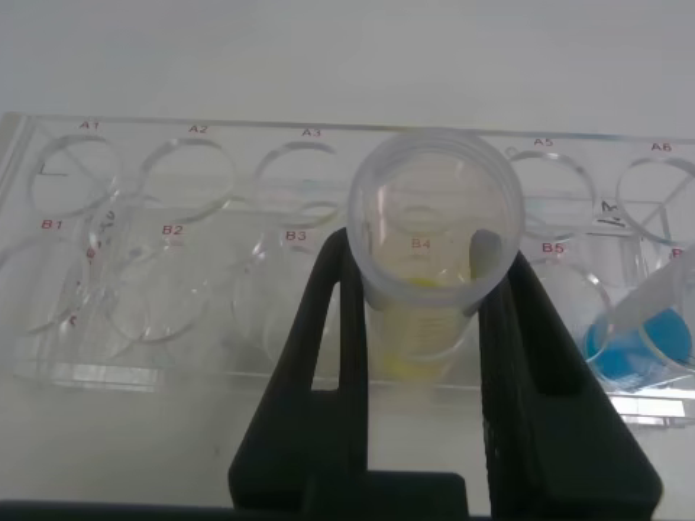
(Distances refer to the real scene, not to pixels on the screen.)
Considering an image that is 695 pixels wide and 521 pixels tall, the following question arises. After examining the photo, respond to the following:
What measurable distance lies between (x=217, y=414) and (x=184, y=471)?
0.023 metres

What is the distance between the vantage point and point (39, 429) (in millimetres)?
190

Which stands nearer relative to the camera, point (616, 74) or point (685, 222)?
point (685, 222)

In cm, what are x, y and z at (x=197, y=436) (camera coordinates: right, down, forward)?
(-5.7, 6.8, 18.4)

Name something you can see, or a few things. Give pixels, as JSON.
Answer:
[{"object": "clear rack", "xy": [138, 275]}]

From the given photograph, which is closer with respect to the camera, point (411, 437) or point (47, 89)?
point (411, 437)

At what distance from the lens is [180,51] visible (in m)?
0.271

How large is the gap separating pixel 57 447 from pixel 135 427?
0.030 metres

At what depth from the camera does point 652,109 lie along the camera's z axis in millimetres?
233

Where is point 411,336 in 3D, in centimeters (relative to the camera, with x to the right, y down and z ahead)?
(1.7, 2.0, 12.0)

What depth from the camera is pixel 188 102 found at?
0.835 feet

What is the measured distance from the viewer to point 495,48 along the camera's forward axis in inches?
10.12

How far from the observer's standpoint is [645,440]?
17.0 centimetres

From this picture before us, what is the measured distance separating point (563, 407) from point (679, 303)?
61 millimetres

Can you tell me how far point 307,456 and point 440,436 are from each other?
119 millimetres

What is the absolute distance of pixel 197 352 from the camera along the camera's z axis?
19.6cm

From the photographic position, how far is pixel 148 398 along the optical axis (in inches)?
7.55

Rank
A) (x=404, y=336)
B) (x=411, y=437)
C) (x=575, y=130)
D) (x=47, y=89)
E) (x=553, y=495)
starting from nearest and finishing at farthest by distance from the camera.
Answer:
(x=553, y=495) → (x=404, y=336) → (x=411, y=437) → (x=575, y=130) → (x=47, y=89)
